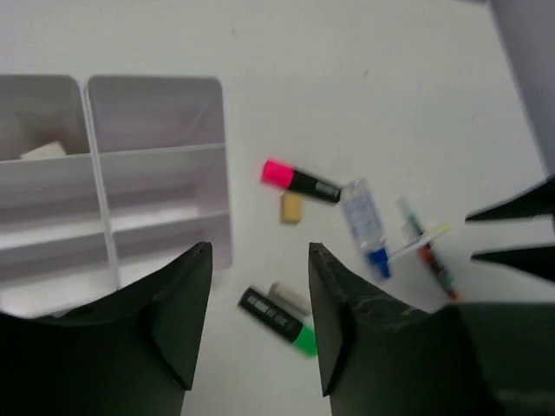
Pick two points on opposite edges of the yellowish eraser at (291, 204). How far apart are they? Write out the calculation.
Real size ≈ 3.6 cm
Endpoints: (291, 192), (291, 223)
Size in pixels = 223 - 192 = 31 px
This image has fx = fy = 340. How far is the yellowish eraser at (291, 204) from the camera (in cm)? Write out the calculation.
Distance from the camera = focal length * real size / size in pixels = 340 * 3.6 / 31 = 39.5 cm
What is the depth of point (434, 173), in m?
0.526
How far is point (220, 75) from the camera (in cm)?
41.7
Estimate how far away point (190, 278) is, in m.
0.101
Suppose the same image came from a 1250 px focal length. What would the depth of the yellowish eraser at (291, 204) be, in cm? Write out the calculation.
Distance from the camera = focal length * real size / size in pixels = 1250 * 3.6 / 31 = 145.2 cm
